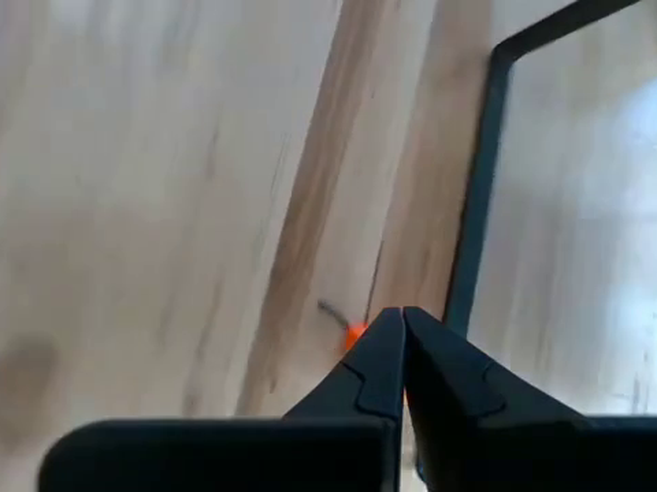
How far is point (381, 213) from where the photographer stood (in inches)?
7.19

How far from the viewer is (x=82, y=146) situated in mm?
134

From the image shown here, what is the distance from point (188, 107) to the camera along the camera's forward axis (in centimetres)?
14.8

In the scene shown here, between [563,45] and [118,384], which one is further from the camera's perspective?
[563,45]

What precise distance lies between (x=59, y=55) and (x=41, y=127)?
2.1 centimetres

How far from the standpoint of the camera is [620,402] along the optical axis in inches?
10.63

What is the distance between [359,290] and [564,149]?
0.15 meters

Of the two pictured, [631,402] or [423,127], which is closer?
[423,127]

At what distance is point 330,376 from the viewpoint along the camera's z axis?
0.07 metres

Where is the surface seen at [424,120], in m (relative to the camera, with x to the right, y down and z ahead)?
(0.043, -0.055, 0.193)

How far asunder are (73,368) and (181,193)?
0.06 metres

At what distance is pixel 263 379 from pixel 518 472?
12.6cm

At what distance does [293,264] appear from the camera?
0.17 metres

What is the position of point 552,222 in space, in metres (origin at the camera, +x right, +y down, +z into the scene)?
(0.123, -0.013, 0.235)

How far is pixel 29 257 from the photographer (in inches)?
5.07

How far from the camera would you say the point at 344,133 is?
0.572ft

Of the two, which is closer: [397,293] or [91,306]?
[91,306]

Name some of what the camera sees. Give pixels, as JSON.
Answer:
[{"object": "fruit", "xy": [353, 332]}]
